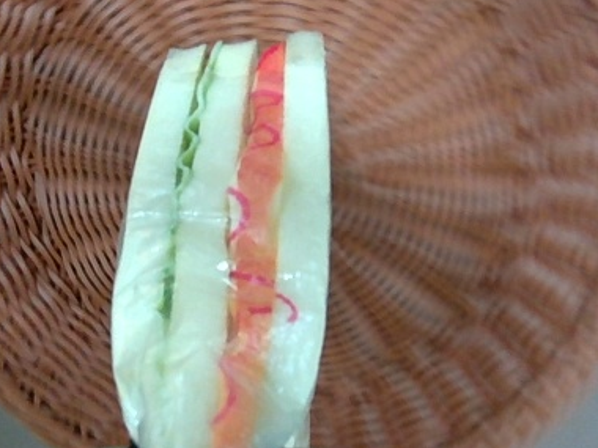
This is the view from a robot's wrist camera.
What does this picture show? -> It shows a sandwich in clear wrapping in front of a brown woven basket.
Looking from the camera, how much further away is the surface at x=556, y=164 than the sandwich at x=224, y=297? -> approx. 4.3 inches
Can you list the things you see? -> A wrapped sandwich and a woven basket
So how far away from us is the basket at x=494, y=156 in this picture? -> approx. 10.2 inches
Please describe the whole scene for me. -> A sandwich with pale bread, a green layer and an orange-red layer is seen up close in clear plastic. Behind it is the inside of a round, brown woven basket, which looks somewhat blurry toward the right.
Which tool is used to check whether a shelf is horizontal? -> A spirit level
Which has the lower depth value, the surface at x=592, y=168 or the surface at x=483, y=334? -> the surface at x=592, y=168
